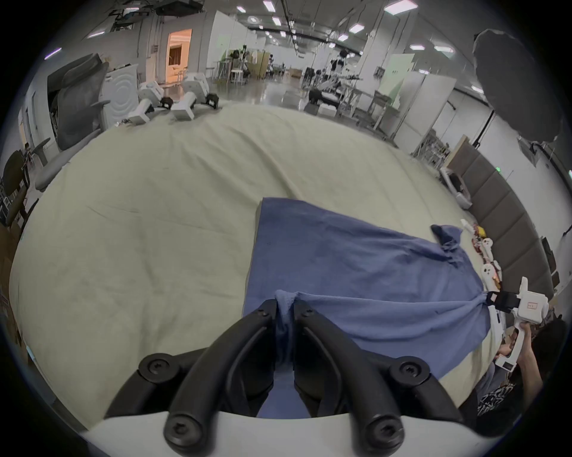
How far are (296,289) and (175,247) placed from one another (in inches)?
6.51

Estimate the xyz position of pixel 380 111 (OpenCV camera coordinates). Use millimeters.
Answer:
(2224, -2792, 2935)

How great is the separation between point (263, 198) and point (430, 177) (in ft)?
3.070

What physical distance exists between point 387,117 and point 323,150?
4.042 m

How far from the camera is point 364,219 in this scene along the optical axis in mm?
304

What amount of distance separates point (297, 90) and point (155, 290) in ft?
18.739

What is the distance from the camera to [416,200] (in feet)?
1.436

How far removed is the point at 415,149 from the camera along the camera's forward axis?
2001 millimetres

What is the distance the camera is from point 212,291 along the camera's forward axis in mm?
172

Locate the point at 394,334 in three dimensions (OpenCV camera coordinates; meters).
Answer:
(0.137, 0.133, 0.157)

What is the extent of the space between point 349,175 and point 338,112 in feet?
11.983

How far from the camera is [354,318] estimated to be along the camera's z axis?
16.2 centimetres

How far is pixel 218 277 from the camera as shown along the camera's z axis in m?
0.183

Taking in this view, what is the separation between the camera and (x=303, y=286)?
19.7 cm

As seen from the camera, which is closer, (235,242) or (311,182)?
(235,242)

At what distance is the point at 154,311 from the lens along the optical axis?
0.139m

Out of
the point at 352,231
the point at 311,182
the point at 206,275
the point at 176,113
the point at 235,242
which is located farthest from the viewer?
the point at 176,113

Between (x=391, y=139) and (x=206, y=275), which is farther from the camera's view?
(x=391, y=139)

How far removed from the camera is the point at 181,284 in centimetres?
16.6

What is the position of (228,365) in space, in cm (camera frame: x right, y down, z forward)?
(-2.2, 5.1, 4.8)

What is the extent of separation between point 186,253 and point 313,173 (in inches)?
11.53

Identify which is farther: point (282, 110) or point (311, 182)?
point (282, 110)

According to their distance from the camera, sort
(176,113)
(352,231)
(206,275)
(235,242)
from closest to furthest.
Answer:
(206,275)
(235,242)
(352,231)
(176,113)
